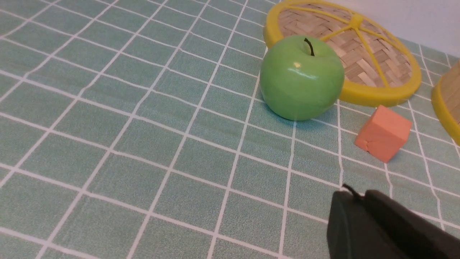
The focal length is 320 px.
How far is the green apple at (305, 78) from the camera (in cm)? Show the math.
Physical size ≈ 7.7 cm
Edge pixels: (260, 70), (342, 86)
Apparent size = √((342 - 260)² + (86 - 70)²) = 84 px
Distance = focal length · physical size / apparent size = 320 · 7.7 / 84 = 29.3 cm
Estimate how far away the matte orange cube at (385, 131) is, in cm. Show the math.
Physical size ≈ 4.7 cm
Edge pixels: (371, 154), (397, 113)
Apparent size = √((397 - 371)² + (154 - 113)²) = 49 px
Distance = focal length · physical size / apparent size = 320 · 4.7 / 49 = 30.7 cm
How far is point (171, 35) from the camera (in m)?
0.377
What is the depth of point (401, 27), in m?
0.530
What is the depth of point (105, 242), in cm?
20.5
